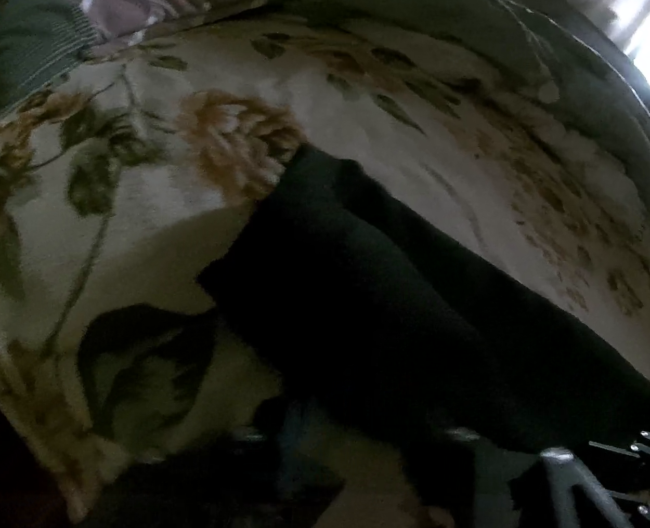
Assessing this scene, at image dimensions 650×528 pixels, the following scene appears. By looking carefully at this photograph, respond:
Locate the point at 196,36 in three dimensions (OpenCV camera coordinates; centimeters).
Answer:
(-18.8, -32.6, 34.4)

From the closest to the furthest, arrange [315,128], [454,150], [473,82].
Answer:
[315,128], [454,150], [473,82]

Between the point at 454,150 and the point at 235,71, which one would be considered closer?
the point at 235,71

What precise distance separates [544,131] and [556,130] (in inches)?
1.11

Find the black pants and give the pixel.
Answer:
(412,316)

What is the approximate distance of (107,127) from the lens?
0.652 ft

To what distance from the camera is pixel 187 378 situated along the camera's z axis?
0.438ft

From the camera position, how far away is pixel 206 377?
0.136 m

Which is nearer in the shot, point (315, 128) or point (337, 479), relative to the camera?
point (337, 479)

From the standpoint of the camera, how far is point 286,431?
0.132 m

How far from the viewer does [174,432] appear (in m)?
0.121

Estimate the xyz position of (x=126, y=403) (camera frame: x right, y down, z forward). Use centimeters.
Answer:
(-9.7, 6.3, 12.1)

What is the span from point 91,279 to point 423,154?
31.3cm

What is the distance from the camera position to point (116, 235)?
0.158 meters

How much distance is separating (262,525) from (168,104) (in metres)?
0.314

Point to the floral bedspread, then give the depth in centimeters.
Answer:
(162, 233), 16.9 centimeters

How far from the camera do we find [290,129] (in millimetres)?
261

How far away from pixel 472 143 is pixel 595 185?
14.14 inches

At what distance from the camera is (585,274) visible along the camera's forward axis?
31.9cm
